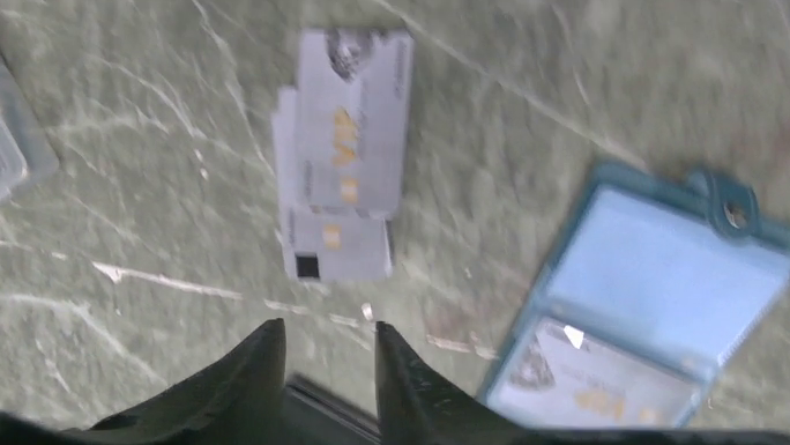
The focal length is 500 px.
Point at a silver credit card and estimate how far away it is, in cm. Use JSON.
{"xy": [576, 385], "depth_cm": 27.5}
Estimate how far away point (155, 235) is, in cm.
30.1
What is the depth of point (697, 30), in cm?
22.3
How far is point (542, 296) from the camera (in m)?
0.262
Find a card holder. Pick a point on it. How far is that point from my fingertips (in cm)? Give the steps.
Where the fingertips would meet: pixel (329, 332), depth ≈ 14.9 cm
Card holder: pixel (669, 269), depth ≈ 24.0 cm
Forward = object depth - fingertip depth = 24.0 - 14.9 = 9.1 cm
Right of the fingertips ≈ 16.1 cm
Down from the fingertips ≈ -1.9 cm
Total distance = √(forward² + right² + down²) = √(9.1² + 16.1² + (-1.9)²) = 18.6 cm
